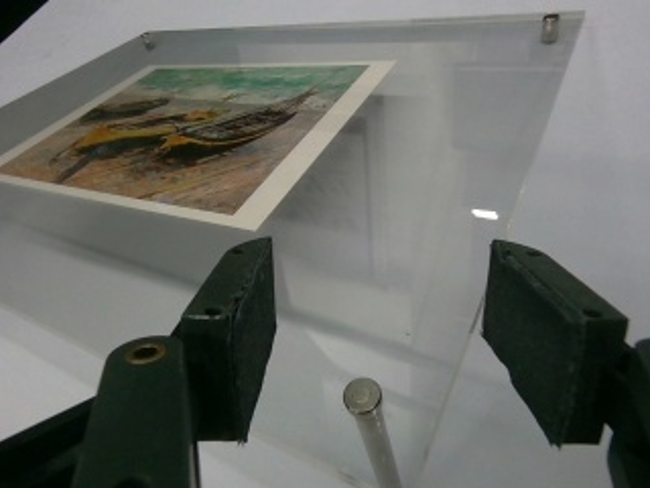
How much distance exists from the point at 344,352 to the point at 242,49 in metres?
0.245

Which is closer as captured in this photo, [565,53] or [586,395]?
[586,395]

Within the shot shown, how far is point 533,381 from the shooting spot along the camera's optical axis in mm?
81

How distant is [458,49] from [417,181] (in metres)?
0.095

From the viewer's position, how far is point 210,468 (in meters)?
0.157

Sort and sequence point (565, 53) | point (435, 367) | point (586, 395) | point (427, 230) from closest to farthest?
point (586, 395)
point (435, 367)
point (427, 230)
point (565, 53)

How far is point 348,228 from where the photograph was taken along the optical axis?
0.197m

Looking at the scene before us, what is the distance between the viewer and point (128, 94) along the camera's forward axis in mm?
262

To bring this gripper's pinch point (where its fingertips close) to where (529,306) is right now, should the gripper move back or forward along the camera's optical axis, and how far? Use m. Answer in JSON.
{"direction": "back", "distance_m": 0.031}

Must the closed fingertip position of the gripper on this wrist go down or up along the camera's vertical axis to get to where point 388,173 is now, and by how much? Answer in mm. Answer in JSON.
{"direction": "up", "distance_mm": 39}

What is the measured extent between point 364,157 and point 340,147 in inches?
0.67

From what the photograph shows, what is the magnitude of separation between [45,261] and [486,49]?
0.895 feet

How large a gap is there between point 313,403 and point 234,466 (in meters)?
0.035

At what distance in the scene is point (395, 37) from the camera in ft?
0.872

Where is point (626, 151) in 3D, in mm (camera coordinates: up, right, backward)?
(37, 121, -171)

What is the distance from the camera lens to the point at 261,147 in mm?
179

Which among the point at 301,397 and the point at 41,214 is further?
the point at 41,214

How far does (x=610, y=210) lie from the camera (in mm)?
160

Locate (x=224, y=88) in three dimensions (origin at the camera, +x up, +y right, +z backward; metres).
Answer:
(0.082, -0.053, -0.236)

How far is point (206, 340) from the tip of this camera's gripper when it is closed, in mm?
53

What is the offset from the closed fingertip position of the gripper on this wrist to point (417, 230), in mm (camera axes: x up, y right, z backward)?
(12, 25, -72)

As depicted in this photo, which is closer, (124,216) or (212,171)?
(212,171)

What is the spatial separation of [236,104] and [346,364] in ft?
0.440

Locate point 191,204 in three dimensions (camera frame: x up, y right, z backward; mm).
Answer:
(14, -47, -158)

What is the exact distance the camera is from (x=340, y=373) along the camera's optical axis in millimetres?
161

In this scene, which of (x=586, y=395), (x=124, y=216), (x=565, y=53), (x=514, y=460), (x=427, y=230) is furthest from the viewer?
(x=124, y=216)

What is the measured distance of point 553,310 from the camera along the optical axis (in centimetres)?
7.4
